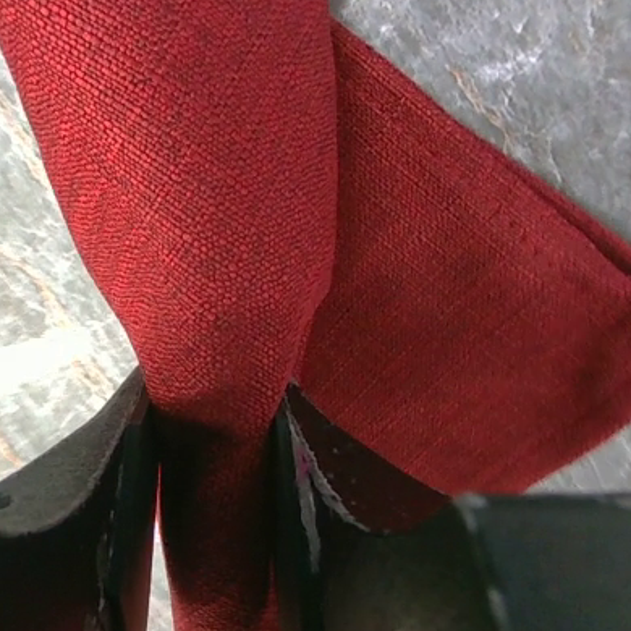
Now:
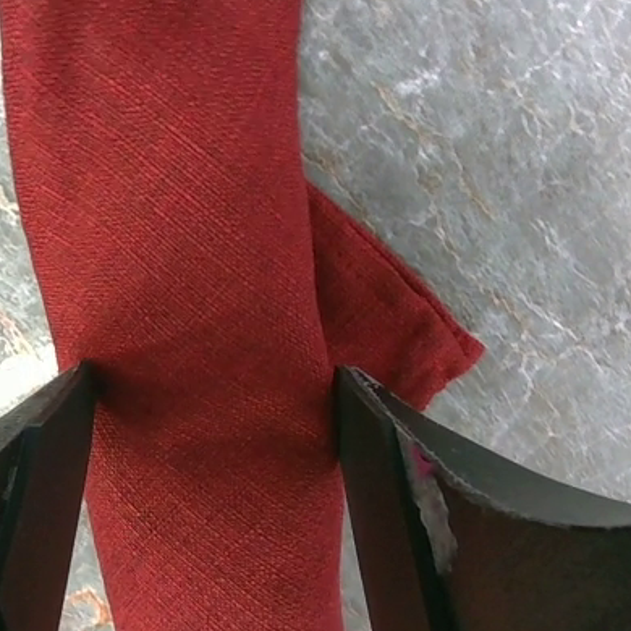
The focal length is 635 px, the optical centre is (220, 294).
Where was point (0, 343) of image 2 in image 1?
[42, 314]
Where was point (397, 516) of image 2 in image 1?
on the gripper
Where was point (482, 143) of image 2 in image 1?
[594, 149]
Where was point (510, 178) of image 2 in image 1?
[630, 198]
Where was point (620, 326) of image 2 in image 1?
out of view
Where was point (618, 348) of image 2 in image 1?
out of view
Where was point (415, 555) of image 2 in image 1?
on the gripper
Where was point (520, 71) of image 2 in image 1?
out of view
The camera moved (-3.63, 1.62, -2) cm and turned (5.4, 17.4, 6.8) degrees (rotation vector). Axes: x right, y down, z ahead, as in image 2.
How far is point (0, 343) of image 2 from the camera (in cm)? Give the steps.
Same point in image 1: (42, 314)
Lens distortion: small
Corrected for the turn = (42, 314) rotated by (-5.4, -17.4, -6.8) degrees = (-188, 419)
Parallax in x = -188 - 0 = -188 px
Pixels from centre = -188 - 220 = -408 px
Depth = (focal length · move right - pixels from centre · move ahead) / parallax = (635 · (-3.63) - (-408) · (-2)) / (-188) = (-2305.05 - 816) / (-188) = -3121.05 / (-188) = 16.6 cm
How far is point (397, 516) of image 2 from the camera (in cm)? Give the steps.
Same point in image 1: it moves with the camera, so can't triangulate
Depth by eye ≈ 9.6 cm
